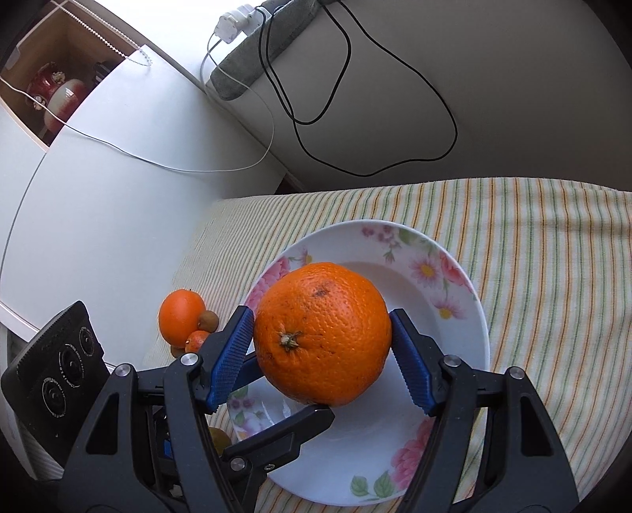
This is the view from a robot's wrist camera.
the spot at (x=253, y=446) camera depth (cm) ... 7.4
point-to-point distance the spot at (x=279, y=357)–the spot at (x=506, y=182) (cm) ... 17.9
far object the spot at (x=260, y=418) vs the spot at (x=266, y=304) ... spot at (x=260, y=418)
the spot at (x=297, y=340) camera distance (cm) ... 9.3
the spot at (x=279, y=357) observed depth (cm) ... 9.5
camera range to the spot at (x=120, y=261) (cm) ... 35.1
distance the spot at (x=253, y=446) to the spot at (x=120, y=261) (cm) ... 45.2
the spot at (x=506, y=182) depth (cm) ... 12.9
